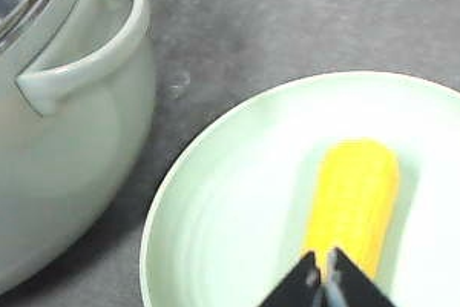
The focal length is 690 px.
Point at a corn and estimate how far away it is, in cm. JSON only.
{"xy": [354, 197], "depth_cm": 32.4}
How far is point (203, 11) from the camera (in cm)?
48.4
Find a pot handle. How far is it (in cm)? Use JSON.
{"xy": [48, 86], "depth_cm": 28.5}
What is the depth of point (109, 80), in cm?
32.0
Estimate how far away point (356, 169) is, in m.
0.334
